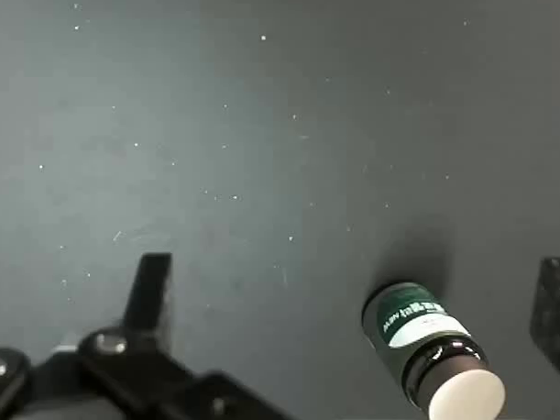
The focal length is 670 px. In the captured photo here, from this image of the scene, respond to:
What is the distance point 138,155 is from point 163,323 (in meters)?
0.343

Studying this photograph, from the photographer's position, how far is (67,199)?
1.502 feet

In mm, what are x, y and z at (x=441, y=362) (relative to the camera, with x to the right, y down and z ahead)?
(108, 103, 464)

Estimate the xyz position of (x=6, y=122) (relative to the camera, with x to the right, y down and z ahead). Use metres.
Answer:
(-0.178, -0.057, 0.426)

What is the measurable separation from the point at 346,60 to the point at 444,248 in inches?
7.14

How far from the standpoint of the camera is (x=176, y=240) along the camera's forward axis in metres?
0.492

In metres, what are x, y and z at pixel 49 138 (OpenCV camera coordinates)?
(-0.153, -0.047, 0.438)

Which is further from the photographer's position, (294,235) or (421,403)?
(294,235)

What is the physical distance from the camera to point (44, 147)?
17.29 inches

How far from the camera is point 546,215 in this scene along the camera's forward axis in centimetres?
56.8

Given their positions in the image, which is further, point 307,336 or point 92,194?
point 307,336

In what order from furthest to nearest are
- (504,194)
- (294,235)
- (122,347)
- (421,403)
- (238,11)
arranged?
(504,194)
(294,235)
(421,403)
(238,11)
(122,347)

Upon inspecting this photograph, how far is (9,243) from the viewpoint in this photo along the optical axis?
0.459 m

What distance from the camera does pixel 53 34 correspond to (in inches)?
16.25

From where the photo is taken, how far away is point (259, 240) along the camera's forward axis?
20.06 inches

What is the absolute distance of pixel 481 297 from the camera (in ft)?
1.926

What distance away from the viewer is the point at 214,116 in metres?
0.462

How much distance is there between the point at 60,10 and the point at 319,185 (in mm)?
218

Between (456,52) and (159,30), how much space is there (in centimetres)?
21.2

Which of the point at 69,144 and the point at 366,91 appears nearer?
the point at 69,144

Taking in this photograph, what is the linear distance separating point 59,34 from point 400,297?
0.314 meters

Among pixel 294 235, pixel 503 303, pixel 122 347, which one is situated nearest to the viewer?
pixel 122 347

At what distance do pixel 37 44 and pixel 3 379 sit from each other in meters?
0.356
